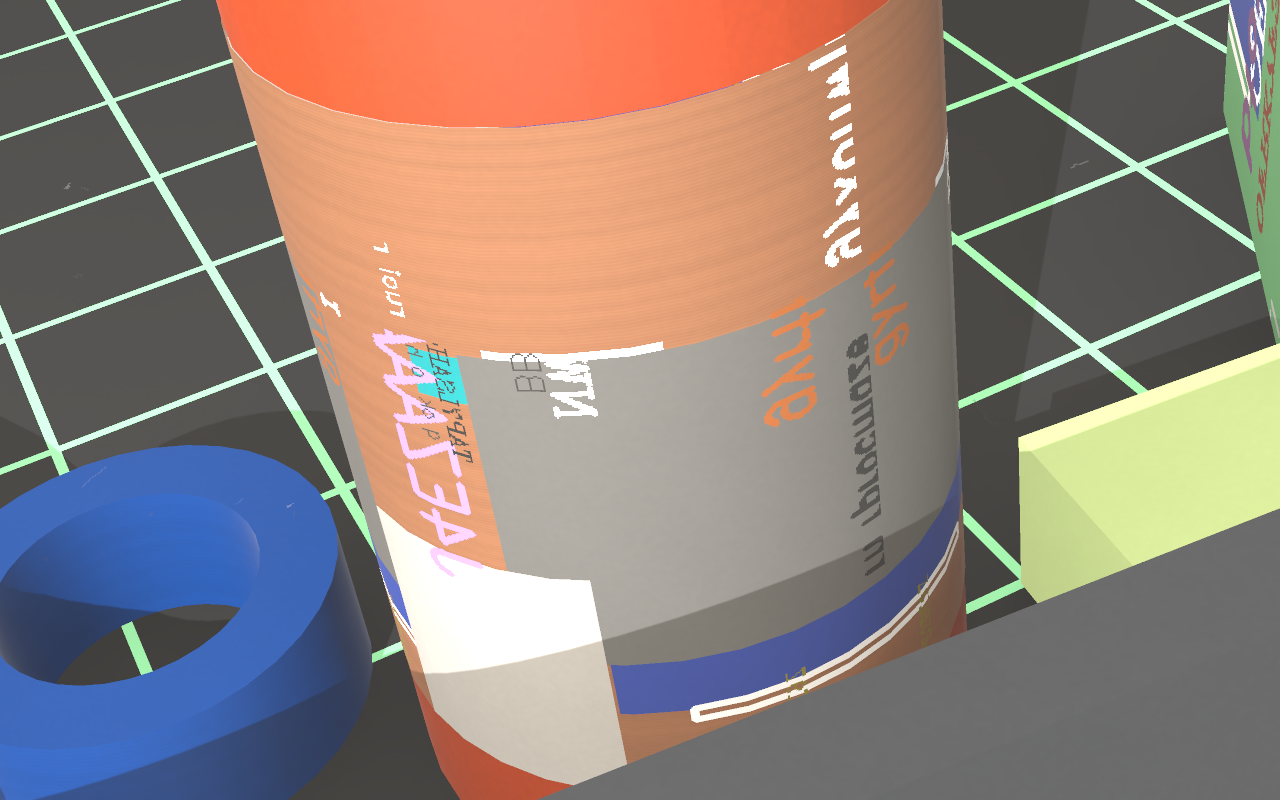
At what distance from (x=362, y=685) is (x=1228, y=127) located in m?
0.163

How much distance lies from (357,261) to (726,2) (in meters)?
0.041

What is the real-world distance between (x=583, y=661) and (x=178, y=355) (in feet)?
0.430

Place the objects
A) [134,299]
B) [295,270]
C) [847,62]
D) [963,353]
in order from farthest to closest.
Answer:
[134,299] → [963,353] → [295,270] → [847,62]

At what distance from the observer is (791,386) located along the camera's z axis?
0.574 feet

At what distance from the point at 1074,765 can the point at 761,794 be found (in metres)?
0.021

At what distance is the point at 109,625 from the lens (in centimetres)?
25.4

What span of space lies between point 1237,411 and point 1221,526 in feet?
0.064

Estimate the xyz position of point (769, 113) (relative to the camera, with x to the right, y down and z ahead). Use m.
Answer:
(0.010, -0.023, 0.158)

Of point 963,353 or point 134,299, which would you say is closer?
point 963,353

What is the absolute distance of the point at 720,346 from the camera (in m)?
0.169

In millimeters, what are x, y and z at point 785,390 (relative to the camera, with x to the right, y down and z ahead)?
(13, -1, 175)

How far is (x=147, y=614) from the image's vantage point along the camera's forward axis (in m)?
0.256

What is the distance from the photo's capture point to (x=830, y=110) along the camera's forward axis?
16.2cm

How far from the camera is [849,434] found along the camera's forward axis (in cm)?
18.2

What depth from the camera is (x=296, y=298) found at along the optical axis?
1.015ft

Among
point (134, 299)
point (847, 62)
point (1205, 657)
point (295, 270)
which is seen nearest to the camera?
point (1205, 657)

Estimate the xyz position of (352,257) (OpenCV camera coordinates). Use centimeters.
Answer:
(-2.5, -1.2, 17.1)

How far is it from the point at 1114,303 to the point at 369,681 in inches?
4.63

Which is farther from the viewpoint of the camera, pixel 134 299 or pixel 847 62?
pixel 134 299

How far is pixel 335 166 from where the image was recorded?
0.540ft

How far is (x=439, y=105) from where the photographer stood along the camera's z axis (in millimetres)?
155

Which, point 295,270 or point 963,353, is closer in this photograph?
point 295,270
